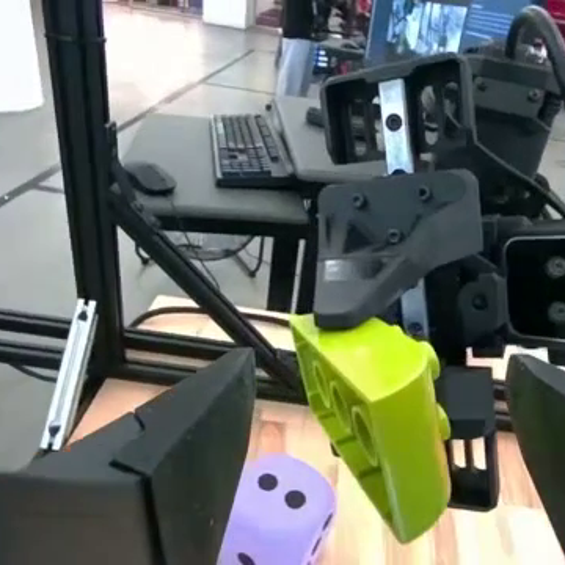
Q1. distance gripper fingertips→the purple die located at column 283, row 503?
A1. Estimated at 342 millimetres.

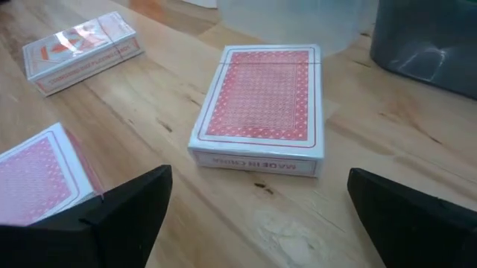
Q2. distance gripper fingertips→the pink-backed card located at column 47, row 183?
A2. Estimated at 107 millimetres.

